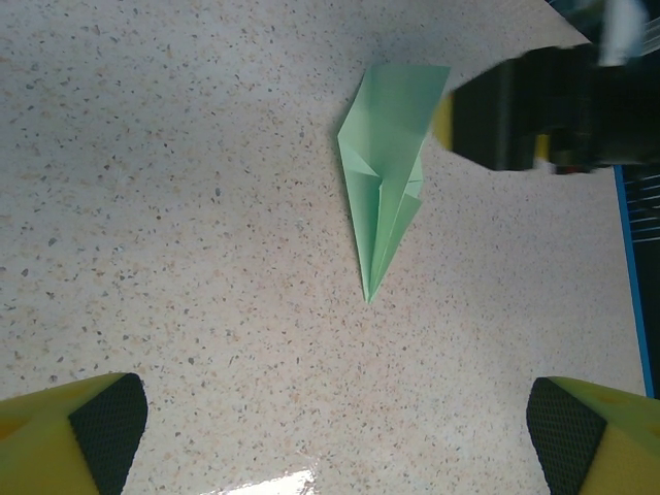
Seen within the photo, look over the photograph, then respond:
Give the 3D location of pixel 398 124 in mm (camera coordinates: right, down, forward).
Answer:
(57, -102, 333)

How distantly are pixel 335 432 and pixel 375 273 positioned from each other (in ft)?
0.404

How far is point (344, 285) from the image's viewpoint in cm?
30.9

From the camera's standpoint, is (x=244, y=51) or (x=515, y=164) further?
(x=244, y=51)

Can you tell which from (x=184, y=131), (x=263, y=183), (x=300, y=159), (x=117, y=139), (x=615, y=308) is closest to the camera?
(x=117, y=139)

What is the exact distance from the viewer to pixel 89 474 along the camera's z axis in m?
0.073

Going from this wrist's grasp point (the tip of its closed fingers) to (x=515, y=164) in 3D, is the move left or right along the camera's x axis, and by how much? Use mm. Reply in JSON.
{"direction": "right", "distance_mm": 105}

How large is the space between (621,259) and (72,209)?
2.510ft

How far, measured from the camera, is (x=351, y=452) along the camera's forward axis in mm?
290

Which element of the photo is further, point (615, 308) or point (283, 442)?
point (615, 308)

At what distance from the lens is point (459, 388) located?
37.1 centimetres

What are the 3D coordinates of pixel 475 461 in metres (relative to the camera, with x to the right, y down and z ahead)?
(0.135, 0.199, 0.369)

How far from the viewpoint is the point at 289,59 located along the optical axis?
0.310 metres

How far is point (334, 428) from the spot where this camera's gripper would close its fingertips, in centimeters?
21.4

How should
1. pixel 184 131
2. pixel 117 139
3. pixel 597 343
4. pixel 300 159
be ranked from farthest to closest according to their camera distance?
1. pixel 597 343
2. pixel 300 159
3. pixel 184 131
4. pixel 117 139

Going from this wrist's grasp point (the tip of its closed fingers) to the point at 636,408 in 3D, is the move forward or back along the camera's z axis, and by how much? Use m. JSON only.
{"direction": "back", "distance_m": 0.022}

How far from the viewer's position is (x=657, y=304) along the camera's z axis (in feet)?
2.254

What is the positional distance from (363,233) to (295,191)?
0.223 ft

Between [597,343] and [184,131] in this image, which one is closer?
[184,131]

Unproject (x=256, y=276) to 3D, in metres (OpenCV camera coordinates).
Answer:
(-0.049, 0.020, 0.267)

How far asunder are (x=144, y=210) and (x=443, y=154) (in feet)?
0.967

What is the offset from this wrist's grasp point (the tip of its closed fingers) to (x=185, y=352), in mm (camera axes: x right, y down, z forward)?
(-85, 27, 140)

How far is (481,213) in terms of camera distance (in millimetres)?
433

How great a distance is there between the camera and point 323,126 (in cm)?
32.0

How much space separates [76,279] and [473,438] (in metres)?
0.352

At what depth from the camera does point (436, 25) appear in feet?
1.435

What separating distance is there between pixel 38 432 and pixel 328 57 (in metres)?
0.333
